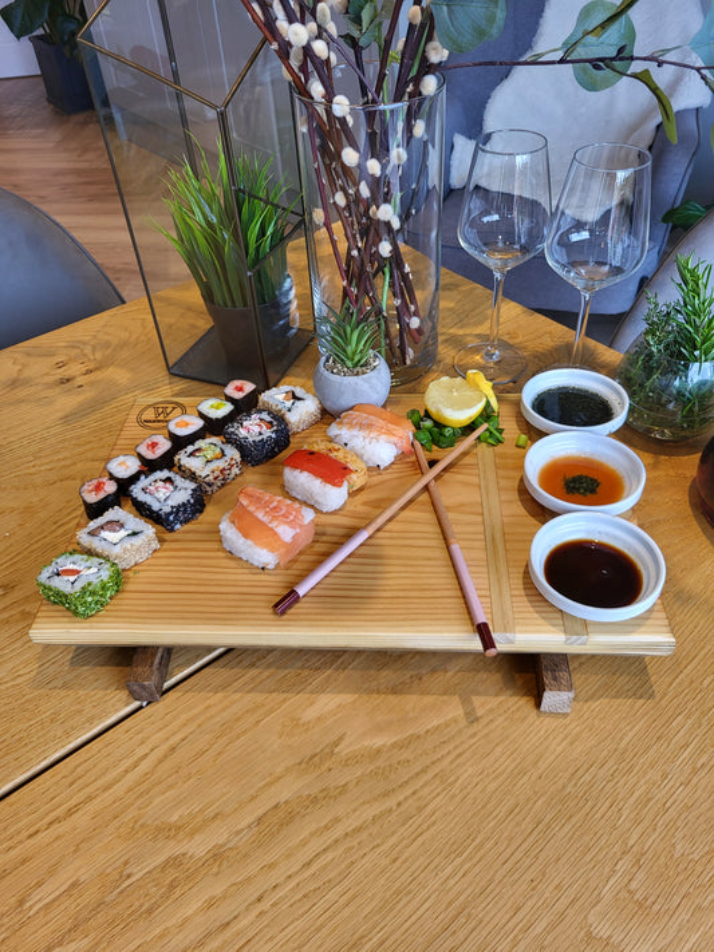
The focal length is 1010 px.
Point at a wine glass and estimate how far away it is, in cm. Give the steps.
Location: (503, 230)
Endpoints: (489, 378), (513, 129)
Apparent size = √((513 − 489)² + (378 − 129)²) = 250 px
True size ≈ 19.3 cm
Depth = focal length × true size / apparent size = 1010 × 19.3 / 250 = 78.0 cm
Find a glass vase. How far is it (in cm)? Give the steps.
Location: (377, 217)
Endpoints: (347, 75), (398, 383)
Apparent size = √((398 − 347)² + (383 − 75)²) = 312 px
True size ≈ 23.6 cm
Depth = focal length × true size / apparent size = 1010 × 23.6 / 312 = 76.4 cm
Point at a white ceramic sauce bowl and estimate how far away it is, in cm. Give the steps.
Location: (607, 536)
Endpoints: (532, 541), (663, 579)
Apparent size = √((663 − 532)² + (579 − 541)²) = 136 px
True size ≈ 8.9 cm
Depth = focal length × true size / apparent size = 1010 × 8.9 / 136 = 66.1 cm
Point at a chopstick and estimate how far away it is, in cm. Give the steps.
Location: (370, 528)
Endpoints: (273, 611), (485, 426)
Apparent size = √((485 − 273)² + (611 − 426)²) = 281 px
True size ≈ 18.4 cm
Depth = focal length × true size / apparent size = 1010 × 18.4 / 281 = 66.1 cm
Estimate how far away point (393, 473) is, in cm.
74.2
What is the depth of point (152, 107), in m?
0.740
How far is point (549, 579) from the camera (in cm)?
64.6
